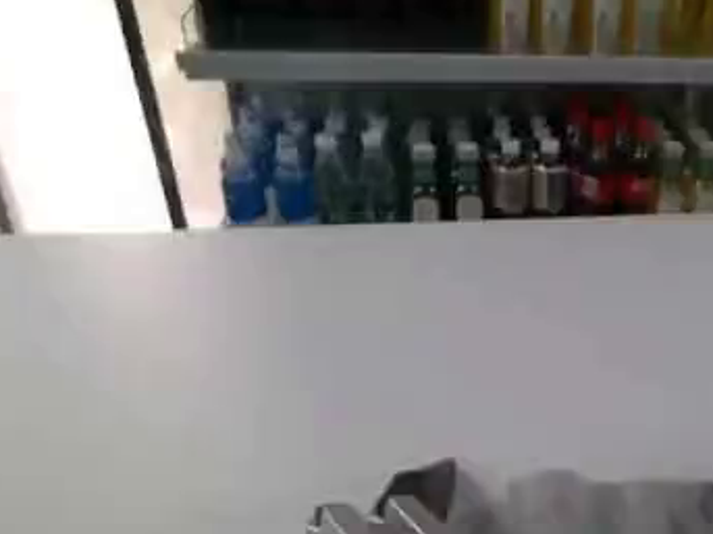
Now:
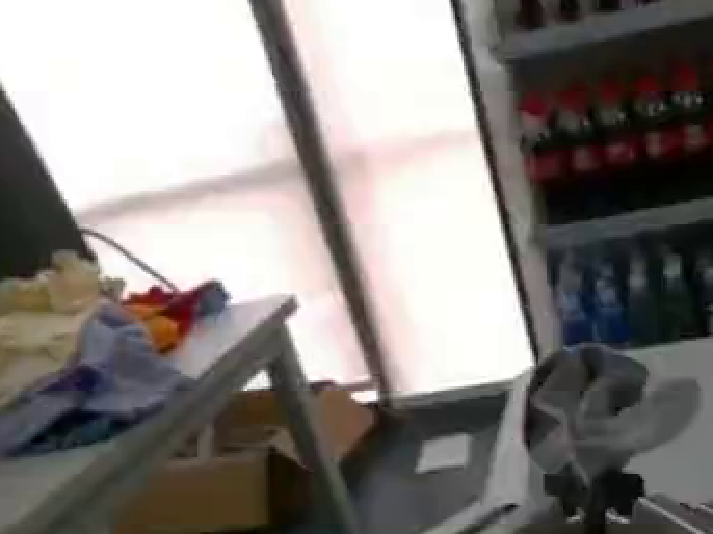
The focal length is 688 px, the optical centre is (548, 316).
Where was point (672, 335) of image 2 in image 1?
[365, 216]
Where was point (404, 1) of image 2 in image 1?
out of view
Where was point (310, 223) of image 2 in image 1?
out of view
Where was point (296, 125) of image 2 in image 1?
out of view
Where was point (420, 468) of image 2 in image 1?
hidden
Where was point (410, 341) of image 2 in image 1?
[50, 177]
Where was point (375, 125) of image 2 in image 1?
out of view
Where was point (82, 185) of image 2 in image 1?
out of view
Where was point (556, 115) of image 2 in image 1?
out of view
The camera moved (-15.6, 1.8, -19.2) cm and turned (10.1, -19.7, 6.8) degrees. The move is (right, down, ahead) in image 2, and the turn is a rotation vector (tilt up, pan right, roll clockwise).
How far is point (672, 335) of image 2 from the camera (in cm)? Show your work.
Same point in image 1: (365, 216)
Lens distortion: small
Without the rotation = (365, 216) rotated by (-10.1, 19.7, -6.8) degrees = (603, 348)
Shift in x = 603 - 672 = -69 px
Pixels from centre = 603 - 548 = 55 px
Depth = (focal length × move right - pixels from centre × move ahead) / shift = (688 × (-15.6) - 55 × (-19.2)) / (-69) = (-10732.8 - (-1056)) / (-69) = -9676.8 / (-69) = 140.2 cm
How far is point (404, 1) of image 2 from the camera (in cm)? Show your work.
Same point in image 1: out of view, so can't triangulate
Estimated depth ≈ 185.1 cm
